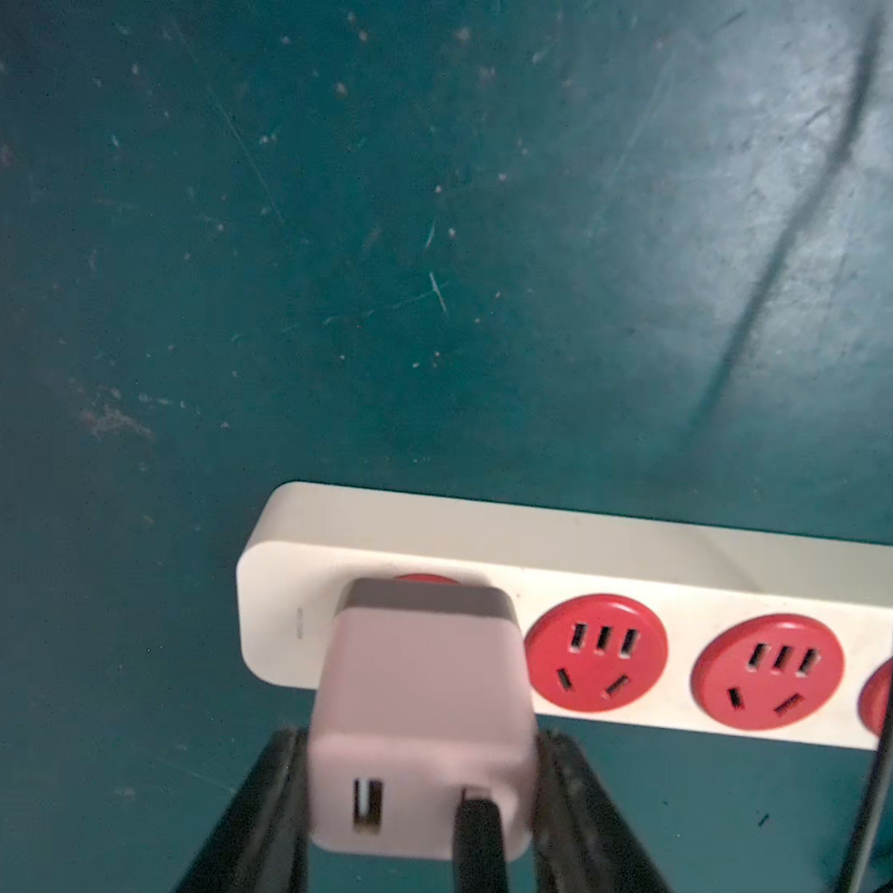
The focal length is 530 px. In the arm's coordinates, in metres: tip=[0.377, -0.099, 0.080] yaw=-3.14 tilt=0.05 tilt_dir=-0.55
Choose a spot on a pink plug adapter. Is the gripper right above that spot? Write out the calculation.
Pink plug adapter: pixel (420, 738)
Going straight down, the gripper lands at: (427, 764)
Error right in the image ≈ -0.001 m
Error up in the image ≈ 0.012 m
Image right, in the arm's axes = (cos(yaw), sin(yaw)) = (cos(-3.14), sin(-3.14)) = (-1.000, -0.002)
Image up, in the arm's axes = (-sin(yaw), cos(yaw)) = (0.002, -1.000)
Move = error right × image right + error up × image up = -0.001 × (-1.000, -0.002) + 0.012 × (0.002, -1.000) = (0.001, -0.012) m
Target = tip + move = (0.377, -0.099) + (0.001, -0.012) = (0.378, -0.111) m
Distance to move = √(0.001² + (-0.012)²) = 0.012 m
Lined up (within 0.02 m)? 0.012 < 0.02, so yes
